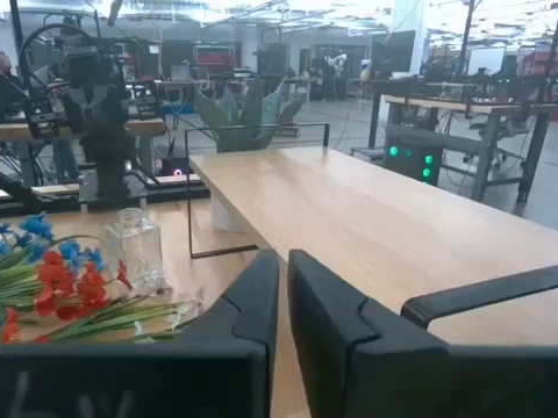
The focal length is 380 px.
Range to point (107, 331)? Report lengths in centimeters. Use a full sentence.
The camera is separated from point (107, 331) by 35.6 cm.
I need to know: is point (370, 293) over 40 cm from the camera?
no
Tell me how far into the scene point (416, 137) sits, measured from the camera. Report lengths in centimeters. Use a full sentence.
The z-distance from the camera to point (416, 137) is 363.9 cm.
ok so point (503, 253) and point (97, 50), which one is further away from the camera in this shot
Use a full sentence.
Of point (503, 253) and point (97, 50), the more remote from the camera is point (97, 50).
which is nearer, point (174, 283) or point (466, 164)
Use a full sentence.
Measured from the camera, the closer of point (174, 283) and point (466, 164) is point (174, 283).
